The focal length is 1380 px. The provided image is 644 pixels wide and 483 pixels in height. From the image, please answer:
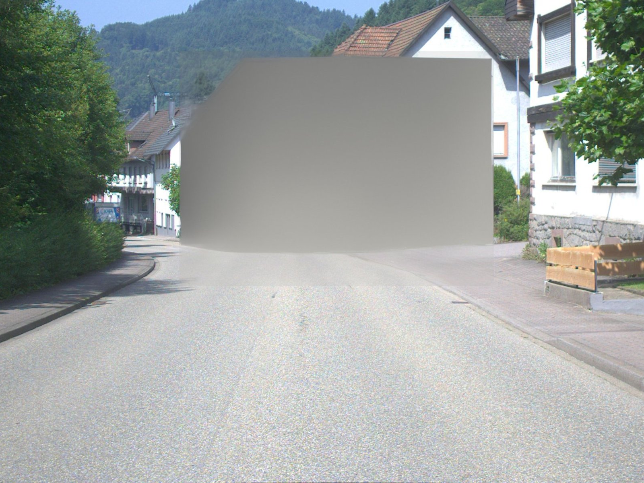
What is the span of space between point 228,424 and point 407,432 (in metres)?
1.34

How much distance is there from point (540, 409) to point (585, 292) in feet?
37.2

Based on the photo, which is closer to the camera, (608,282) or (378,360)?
(378,360)

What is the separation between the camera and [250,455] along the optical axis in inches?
346

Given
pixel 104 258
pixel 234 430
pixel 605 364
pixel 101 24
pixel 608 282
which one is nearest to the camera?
pixel 234 430

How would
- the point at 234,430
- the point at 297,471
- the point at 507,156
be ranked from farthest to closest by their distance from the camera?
the point at 507,156 > the point at 234,430 > the point at 297,471

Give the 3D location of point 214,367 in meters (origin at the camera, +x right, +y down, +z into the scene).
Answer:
(-1.11, 1.28, 14.15)

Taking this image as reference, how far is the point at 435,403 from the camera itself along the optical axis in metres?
11.5

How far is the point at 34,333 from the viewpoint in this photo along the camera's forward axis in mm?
20012

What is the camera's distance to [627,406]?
11.5 metres

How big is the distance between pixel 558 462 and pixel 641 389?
4.15m

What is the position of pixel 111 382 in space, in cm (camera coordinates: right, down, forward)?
(-202, 134, 1325)

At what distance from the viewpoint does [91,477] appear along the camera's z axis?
827cm

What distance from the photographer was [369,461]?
887cm

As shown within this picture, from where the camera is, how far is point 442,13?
7005 centimetres

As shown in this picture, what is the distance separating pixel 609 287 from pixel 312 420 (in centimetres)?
1163

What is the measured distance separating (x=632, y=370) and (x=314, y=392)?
331 cm

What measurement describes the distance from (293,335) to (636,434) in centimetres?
821

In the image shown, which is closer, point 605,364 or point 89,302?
point 605,364

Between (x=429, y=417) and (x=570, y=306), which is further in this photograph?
(x=570, y=306)

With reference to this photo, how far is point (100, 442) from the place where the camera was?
31.5 ft

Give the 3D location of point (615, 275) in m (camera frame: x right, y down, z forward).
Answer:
(5.33, 0.60, 25.01)

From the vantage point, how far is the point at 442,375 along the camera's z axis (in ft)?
44.2
